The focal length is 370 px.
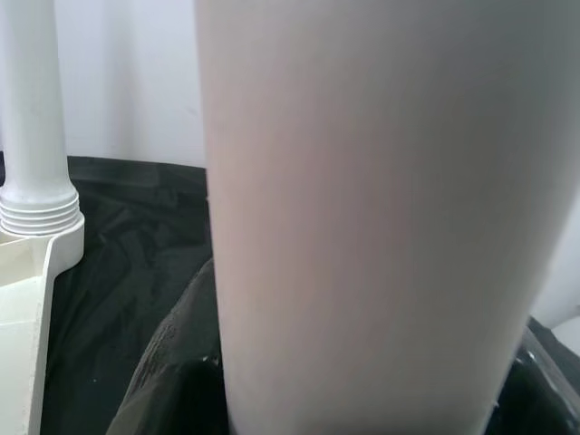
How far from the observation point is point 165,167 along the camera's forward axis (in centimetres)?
53.3

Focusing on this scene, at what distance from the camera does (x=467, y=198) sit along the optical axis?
4.6cm

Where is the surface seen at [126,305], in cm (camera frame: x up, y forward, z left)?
(-7.5, 29.7, 13.4)

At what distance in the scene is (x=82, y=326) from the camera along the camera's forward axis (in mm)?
277

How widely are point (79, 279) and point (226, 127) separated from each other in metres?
0.33

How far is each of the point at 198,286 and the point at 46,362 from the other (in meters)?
0.24

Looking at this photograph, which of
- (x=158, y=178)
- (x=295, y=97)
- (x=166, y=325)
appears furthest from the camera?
(x=158, y=178)

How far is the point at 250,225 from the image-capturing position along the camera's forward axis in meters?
0.05

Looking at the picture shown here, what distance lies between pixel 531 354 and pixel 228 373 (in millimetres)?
51

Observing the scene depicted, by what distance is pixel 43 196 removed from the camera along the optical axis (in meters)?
0.32

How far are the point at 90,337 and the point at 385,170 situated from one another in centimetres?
29.1

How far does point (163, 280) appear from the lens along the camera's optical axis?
325 mm

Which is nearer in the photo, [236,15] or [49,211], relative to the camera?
[236,15]

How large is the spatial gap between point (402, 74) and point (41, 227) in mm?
365

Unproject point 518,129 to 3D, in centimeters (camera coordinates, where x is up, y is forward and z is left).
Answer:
(1.0, 4.4, -2.7)

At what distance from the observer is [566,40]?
0.04 m

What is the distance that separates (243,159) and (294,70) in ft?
0.04

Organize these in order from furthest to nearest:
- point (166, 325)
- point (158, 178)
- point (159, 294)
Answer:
point (158, 178) > point (159, 294) > point (166, 325)

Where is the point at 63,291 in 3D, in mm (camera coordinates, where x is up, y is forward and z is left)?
(-66, 309, 192)

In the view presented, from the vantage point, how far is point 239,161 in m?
0.05

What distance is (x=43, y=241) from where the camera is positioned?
31.7 centimetres

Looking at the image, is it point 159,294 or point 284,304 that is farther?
point 159,294
